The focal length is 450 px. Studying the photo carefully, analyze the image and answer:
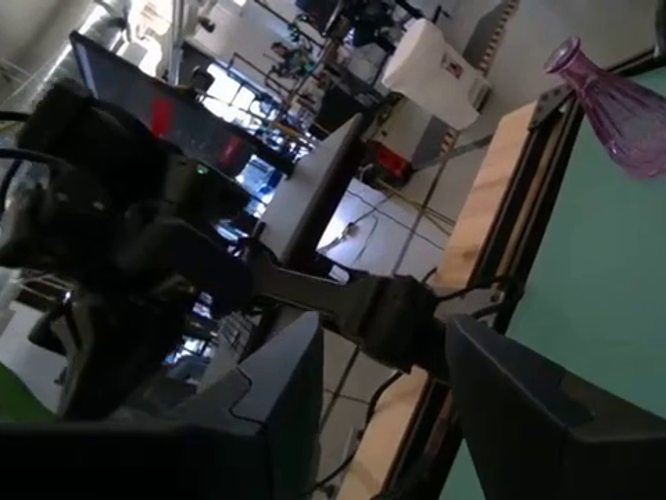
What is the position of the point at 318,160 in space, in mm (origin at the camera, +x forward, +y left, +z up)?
(1101, 35, 217)

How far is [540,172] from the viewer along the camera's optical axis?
539 millimetres

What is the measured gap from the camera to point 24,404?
0.232 meters

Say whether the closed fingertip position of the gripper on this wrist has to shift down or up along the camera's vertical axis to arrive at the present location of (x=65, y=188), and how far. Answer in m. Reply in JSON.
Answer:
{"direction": "up", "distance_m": 0.054}

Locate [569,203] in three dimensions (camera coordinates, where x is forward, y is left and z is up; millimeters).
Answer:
(475, -254, 50)

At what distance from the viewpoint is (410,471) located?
0.455 meters

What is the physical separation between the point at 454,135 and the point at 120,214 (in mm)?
2962

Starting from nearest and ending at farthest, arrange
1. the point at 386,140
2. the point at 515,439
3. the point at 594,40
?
the point at 515,439 < the point at 594,40 < the point at 386,140

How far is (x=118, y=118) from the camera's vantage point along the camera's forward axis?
31.4 centimetres

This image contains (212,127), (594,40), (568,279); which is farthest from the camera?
(594,40)

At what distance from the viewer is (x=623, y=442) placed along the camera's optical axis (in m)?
0.048

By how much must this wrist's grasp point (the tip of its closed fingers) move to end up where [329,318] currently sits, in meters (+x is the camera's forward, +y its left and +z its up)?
(0.374, 0.017, -0.054)

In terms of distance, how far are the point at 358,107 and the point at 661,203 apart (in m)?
4.633

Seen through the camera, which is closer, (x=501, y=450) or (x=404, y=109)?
(x=501, y=450)

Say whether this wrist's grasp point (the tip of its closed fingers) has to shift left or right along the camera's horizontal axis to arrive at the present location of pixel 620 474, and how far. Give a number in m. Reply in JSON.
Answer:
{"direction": "right", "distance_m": 0.017}

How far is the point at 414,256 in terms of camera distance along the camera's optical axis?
101.77 inches

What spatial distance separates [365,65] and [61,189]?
4.966 meters

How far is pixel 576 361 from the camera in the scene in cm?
37.5

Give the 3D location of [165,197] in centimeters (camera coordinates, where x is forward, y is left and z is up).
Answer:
(32.3, 11.8, 3.7)

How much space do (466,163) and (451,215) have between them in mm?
379

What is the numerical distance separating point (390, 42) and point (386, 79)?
2274 millimetres

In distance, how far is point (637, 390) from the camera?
1.055ft

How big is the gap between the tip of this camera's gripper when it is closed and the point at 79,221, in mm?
217

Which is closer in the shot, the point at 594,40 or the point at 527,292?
the point at 527,292

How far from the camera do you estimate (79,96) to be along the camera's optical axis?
0.976 ft

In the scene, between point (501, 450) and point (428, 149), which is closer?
point (501, 450)

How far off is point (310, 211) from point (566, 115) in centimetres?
52.5
